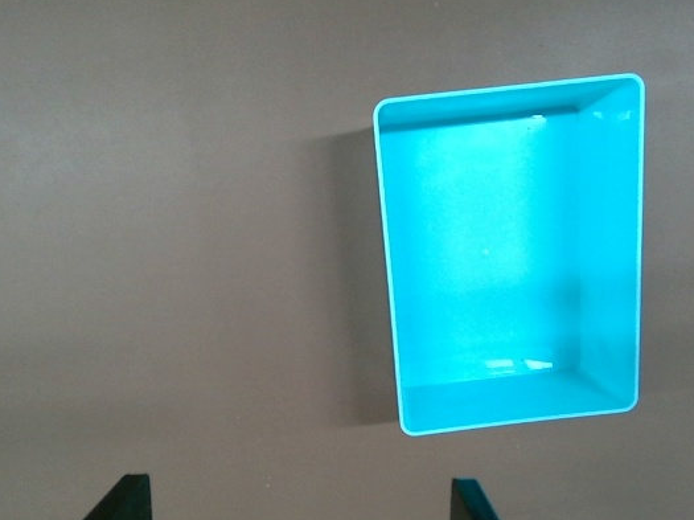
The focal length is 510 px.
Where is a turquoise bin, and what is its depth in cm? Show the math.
Location: (602, 248)
Edge pixels: (387, 266), (641, 244)
Size in the image = sqrt((641 - 387)^2 + (266 - 244)^2) = 255 px
Real size ≈ 25.2 cm
Depth = focal length * real size / size in the image = 510 * 25.2 / 255 = 50.4 cm
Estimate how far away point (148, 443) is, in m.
0.618
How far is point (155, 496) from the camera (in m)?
0.633
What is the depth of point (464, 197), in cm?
56.5
